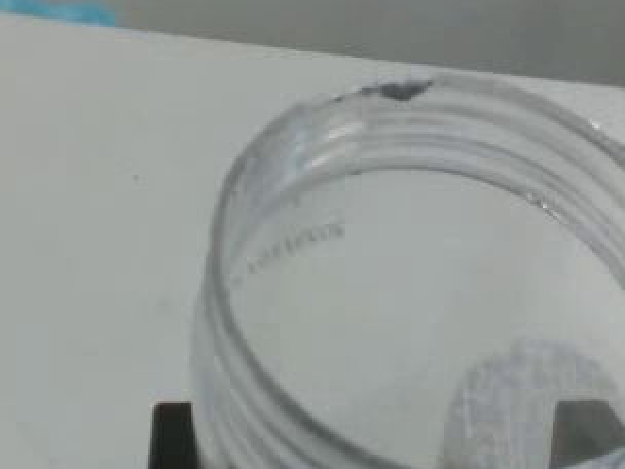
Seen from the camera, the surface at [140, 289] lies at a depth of 0.643 m.
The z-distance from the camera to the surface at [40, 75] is 0.783 m.
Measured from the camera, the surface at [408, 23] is 1.182 m away.
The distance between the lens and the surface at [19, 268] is 0.648 m.
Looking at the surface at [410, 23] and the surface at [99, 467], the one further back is the surface at [410, 23].
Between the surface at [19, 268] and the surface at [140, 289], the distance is 0.067 m.
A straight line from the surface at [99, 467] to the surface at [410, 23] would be 0.721 m long.
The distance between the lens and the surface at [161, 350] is 0.611 m.
